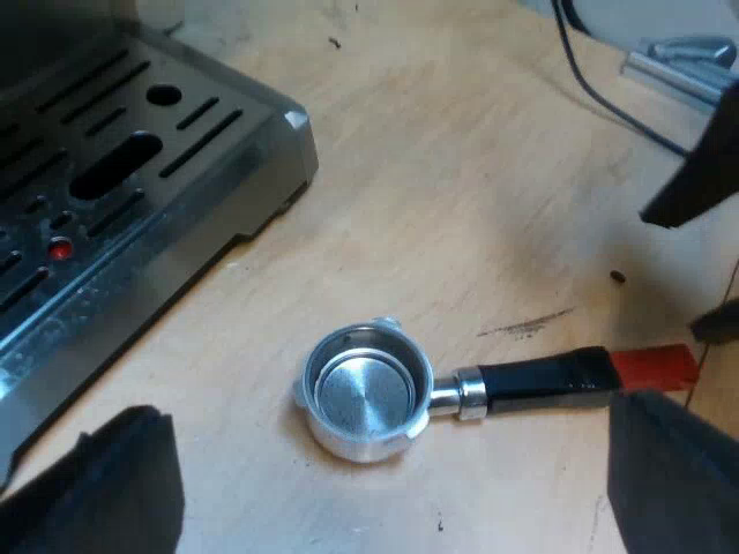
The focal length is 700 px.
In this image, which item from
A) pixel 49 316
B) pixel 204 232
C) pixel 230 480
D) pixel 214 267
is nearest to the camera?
pixel 49 316

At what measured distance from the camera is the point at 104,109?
368 mm

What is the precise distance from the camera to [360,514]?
31.6 centimetres

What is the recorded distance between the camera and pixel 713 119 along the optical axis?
0.298 meters

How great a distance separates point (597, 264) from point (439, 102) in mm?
170

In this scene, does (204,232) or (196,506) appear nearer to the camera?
(196,506)

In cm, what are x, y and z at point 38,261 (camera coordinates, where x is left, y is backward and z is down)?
(14.6, -30.4, -1.4)

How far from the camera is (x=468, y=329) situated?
388mm

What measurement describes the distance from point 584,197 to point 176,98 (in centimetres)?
26.6

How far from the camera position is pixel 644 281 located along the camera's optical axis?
43.2 centimetres

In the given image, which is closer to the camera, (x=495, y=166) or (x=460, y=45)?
(x=495, y=166)

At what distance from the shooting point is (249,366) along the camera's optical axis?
0.353 meters

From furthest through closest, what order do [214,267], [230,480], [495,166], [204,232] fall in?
[495,166] > [214,267] > [204,232] > [230,480]

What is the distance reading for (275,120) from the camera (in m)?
0.385

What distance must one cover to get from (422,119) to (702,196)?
0.229 meters

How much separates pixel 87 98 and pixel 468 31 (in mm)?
323

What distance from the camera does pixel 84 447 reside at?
3.94 inches

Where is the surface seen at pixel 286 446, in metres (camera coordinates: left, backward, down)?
(0.043, -0.330, 0.071)

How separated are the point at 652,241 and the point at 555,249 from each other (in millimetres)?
69

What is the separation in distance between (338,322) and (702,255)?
24.5cm

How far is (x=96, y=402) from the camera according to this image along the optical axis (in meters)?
0.328

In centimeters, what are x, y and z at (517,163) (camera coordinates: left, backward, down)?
(-9.5, -48.2, -9.0)

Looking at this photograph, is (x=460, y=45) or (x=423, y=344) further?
(x=460, y=45)
